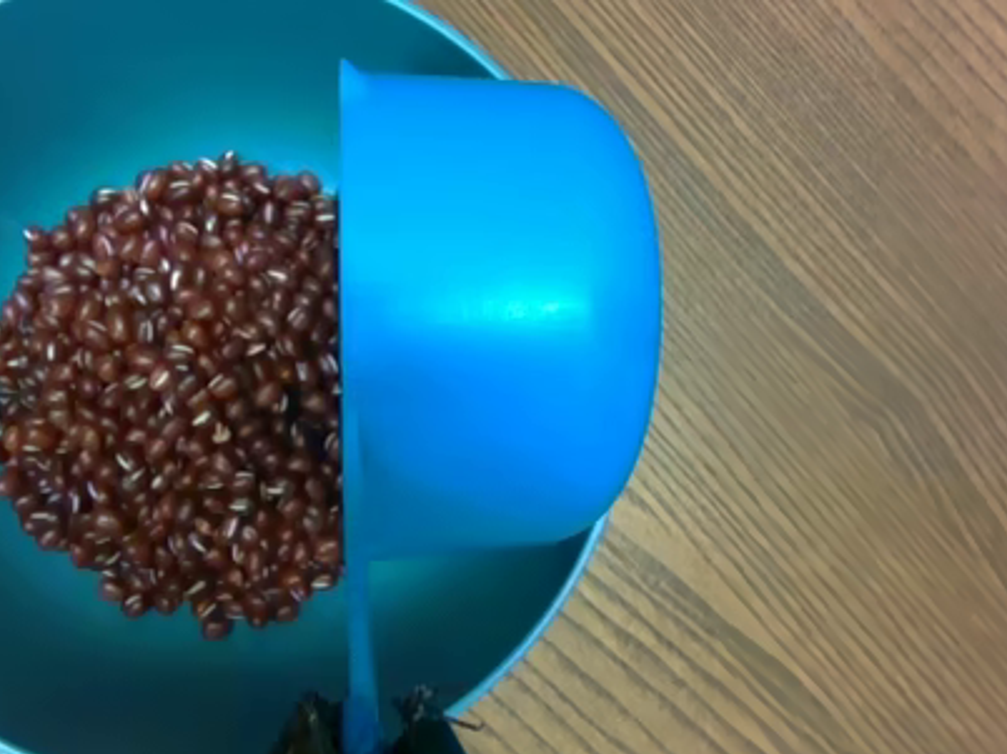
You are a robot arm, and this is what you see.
<question>The bowl @ (56, 96) is the goal; which way does the small blue scoop @ (502, 246) move relative to the camera: farther or closer?</question>
<answer>farther</answer>
<question>Seen in the photo, is the small blue scoop @ (502, 246) positioned left or right of the bowl @ (56, 96)?</question>
<answer>right</answer>
<question>In the image, going from the small blue scoop @ (502, 246) to the bowl @ (56, 96), is the direction up or down?</question>
<answer>up</answer>
